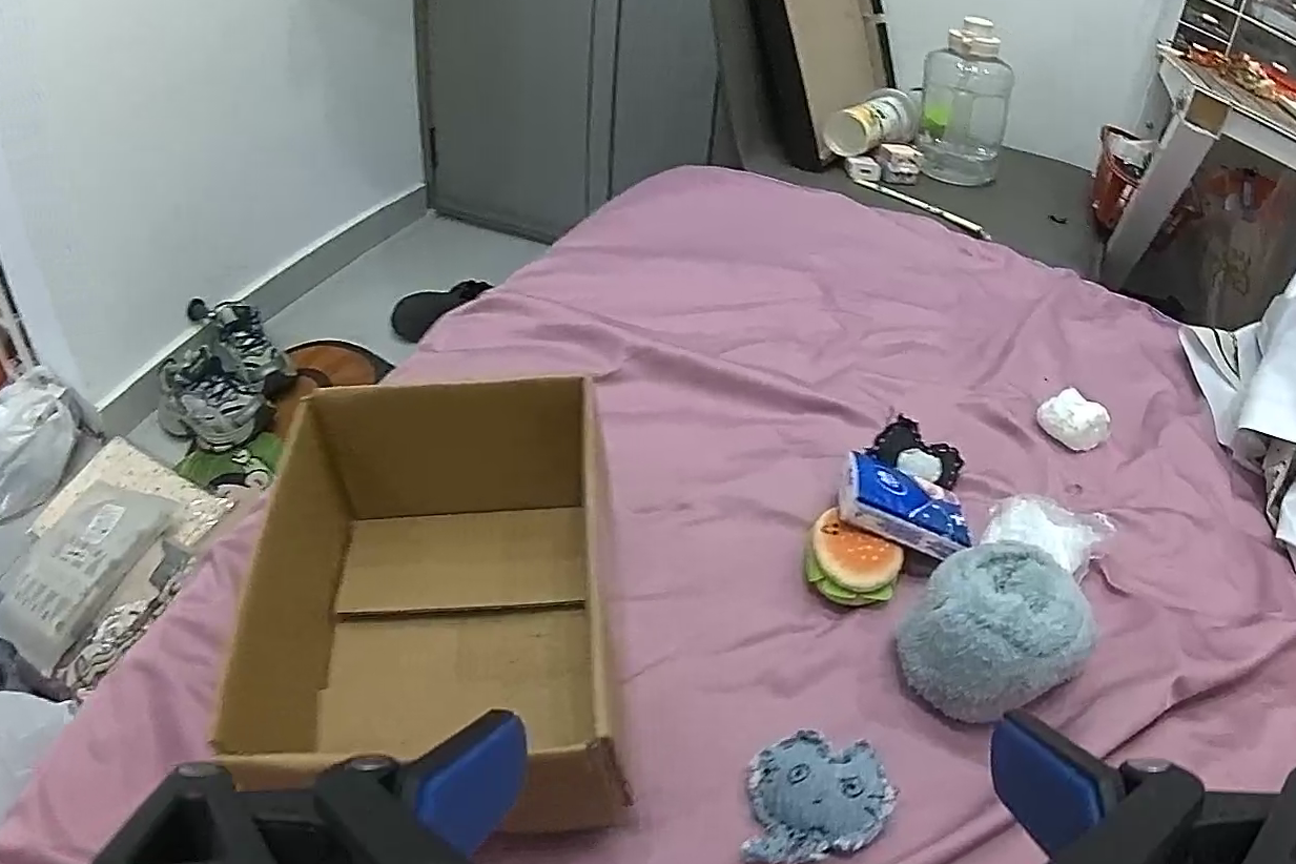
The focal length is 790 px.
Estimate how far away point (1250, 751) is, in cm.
35.8
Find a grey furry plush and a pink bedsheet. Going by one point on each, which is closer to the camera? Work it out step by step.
Grey furry plush: at (1001, 628), depth ≈ 32.8 cm
Pink bedsheet: at (749, 324), depth ≈ 57.0 cm
Compare the depths: 32.8 < 57.0
Closer: grey furry plush
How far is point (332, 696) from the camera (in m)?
0.341
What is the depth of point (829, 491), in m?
0.459
